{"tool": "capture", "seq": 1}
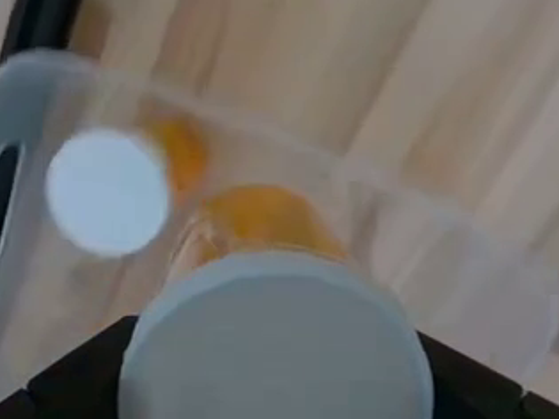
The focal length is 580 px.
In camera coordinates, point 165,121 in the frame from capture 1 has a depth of 255 mm.
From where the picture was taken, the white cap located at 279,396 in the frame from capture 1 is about 76 mm away.
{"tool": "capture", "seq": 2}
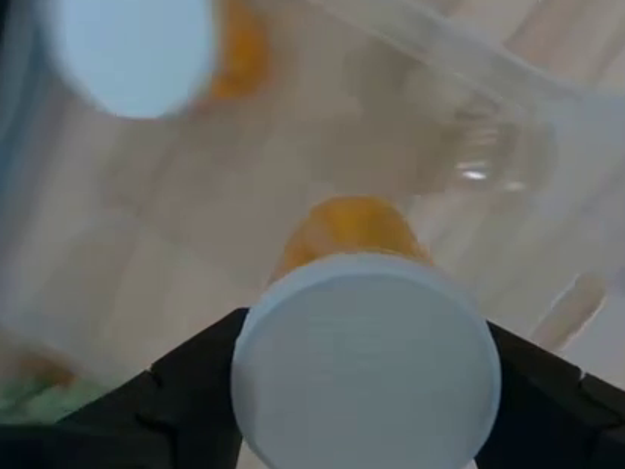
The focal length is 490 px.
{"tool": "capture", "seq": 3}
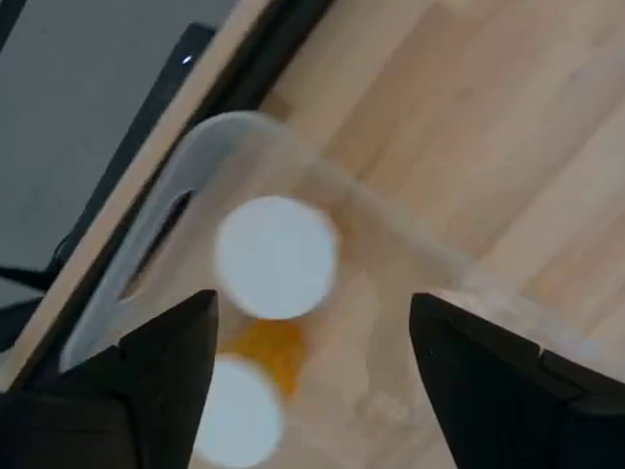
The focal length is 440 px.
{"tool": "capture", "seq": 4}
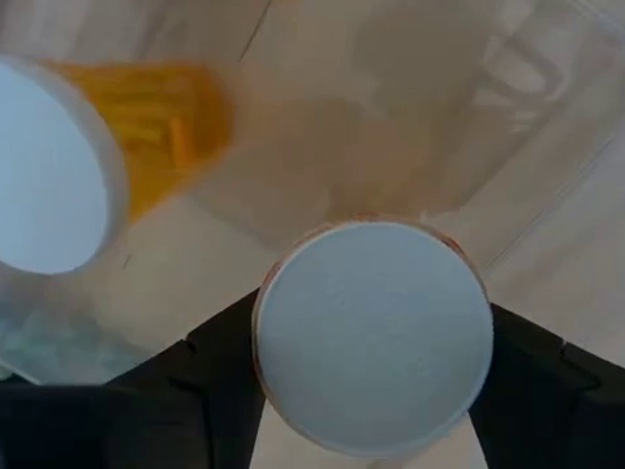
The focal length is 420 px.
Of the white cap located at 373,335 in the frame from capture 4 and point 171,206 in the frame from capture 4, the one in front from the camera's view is the white cap located at 373,335 in the frame from capture 4.
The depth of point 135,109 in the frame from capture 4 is 100 mm.
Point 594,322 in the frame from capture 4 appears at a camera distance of 144 mm.
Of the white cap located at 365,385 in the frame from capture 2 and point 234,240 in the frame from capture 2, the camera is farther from point 234,240 in the frame from capture 2.
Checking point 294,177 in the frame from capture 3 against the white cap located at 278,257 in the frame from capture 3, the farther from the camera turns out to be point 294,177 in the frame from capture 3.
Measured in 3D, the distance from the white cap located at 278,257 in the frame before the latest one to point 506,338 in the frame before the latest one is 89 mm.
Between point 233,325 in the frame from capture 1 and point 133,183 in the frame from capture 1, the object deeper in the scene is point 133,183 in the frame from capture 1.
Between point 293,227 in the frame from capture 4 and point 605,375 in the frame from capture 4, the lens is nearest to point 605,375 in the frame from capture 4.
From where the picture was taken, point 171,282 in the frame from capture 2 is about 228 mm away.
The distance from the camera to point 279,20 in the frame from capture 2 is 187 mm.
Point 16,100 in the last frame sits 80 mm from the camera.
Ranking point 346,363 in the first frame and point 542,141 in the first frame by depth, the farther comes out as point 542,141 in the first frame.
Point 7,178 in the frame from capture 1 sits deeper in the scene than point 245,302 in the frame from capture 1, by 137 mm.
